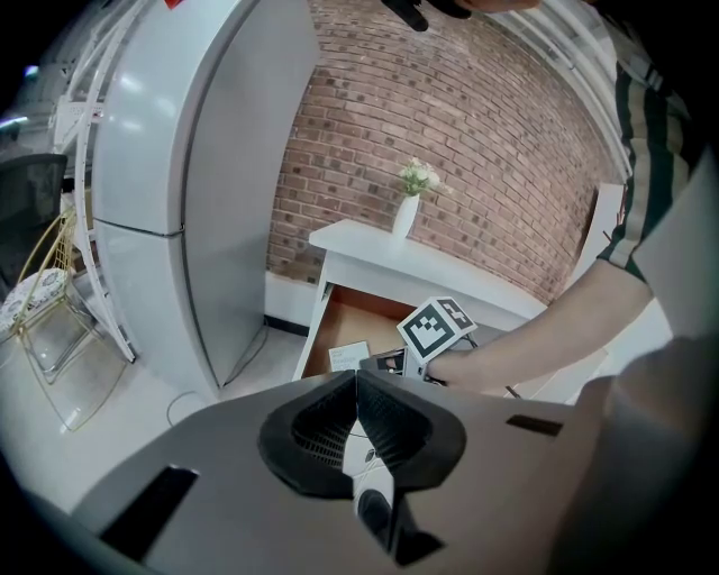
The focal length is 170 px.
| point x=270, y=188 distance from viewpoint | 61.5 centimetres. |
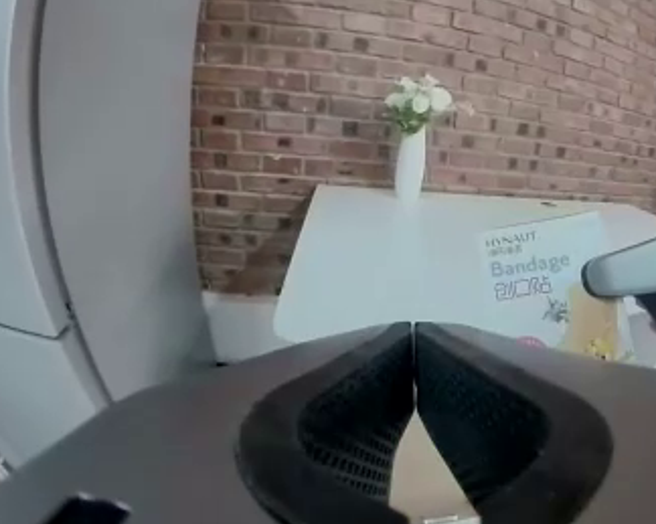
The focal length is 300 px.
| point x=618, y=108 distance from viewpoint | 70.9 centimetres. |
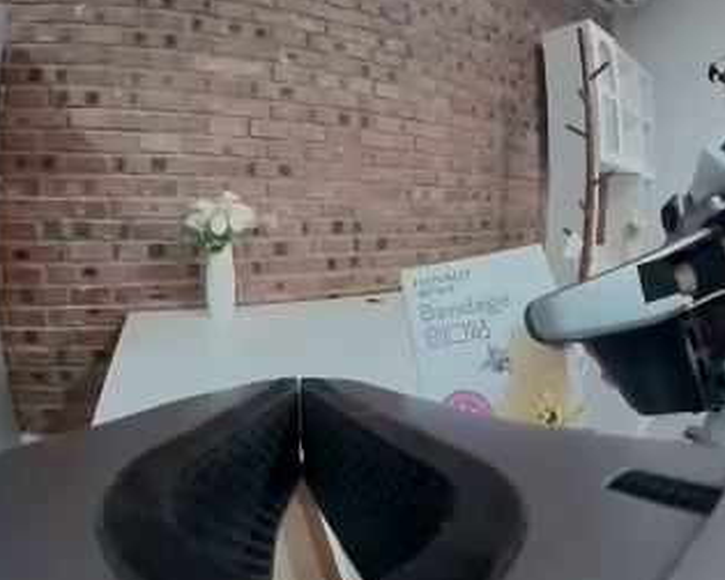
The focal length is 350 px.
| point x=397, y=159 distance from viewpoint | 118.9 centimetres. |
